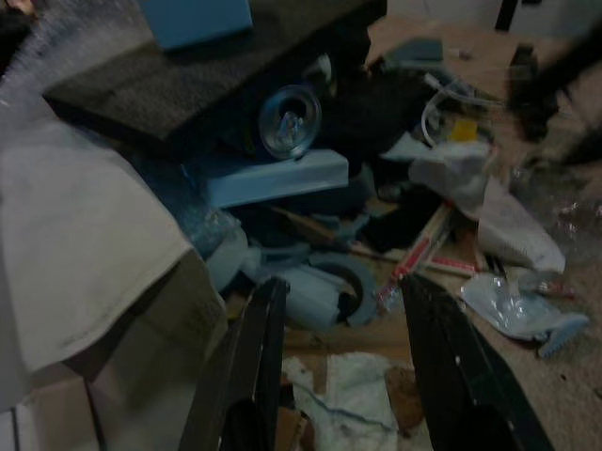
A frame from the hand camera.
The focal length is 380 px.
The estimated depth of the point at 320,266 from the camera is 0.275 metres.
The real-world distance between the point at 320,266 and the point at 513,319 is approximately 0.129 metres.
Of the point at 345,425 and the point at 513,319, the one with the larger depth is the point at 513,319.
